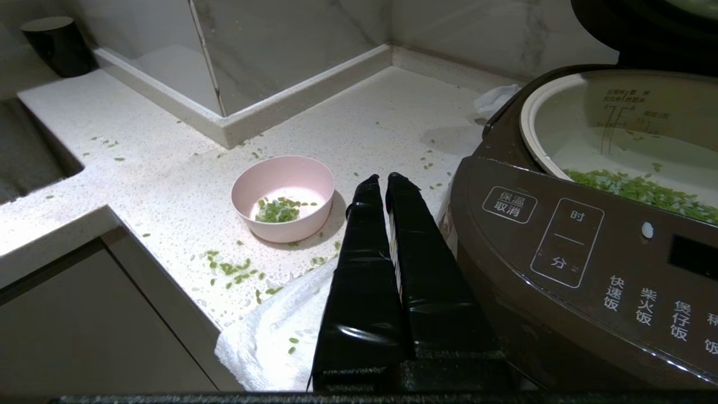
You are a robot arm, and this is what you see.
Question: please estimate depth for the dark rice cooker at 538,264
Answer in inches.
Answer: About 6.0 in

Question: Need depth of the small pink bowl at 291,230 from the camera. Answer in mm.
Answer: About 381 mm

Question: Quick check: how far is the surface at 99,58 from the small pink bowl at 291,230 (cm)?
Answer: About 67.6 cm

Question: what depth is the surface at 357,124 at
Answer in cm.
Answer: About 59.0 cm

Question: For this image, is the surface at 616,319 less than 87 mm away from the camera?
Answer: No

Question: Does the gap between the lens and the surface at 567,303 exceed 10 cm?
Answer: Yes

